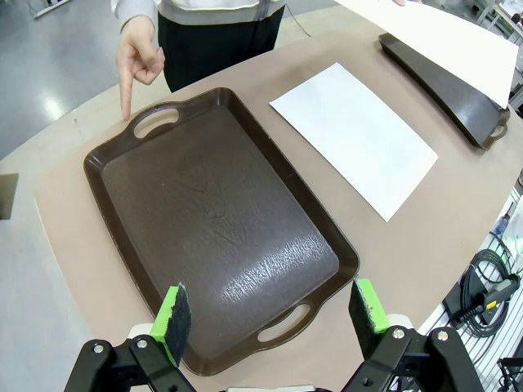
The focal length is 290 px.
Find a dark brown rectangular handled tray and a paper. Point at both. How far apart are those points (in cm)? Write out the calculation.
Dark brown rectangular handled tray: pixel (207, 210), depth ≈ 43.8 cm
Paper: pixel (369, 144), depth ≈ 52.6 cm
Offset in the image plane ≈ 30.9 cm
Depth offset = 52.6 − 43.8 = 8.8 cm
Total distance = √(offset in the image plane² + depth offset²) = √(30.9² + 8.8²) = 32.1 cm
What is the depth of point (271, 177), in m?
0.471
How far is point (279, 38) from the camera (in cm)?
191.0
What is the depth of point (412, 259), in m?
0.461
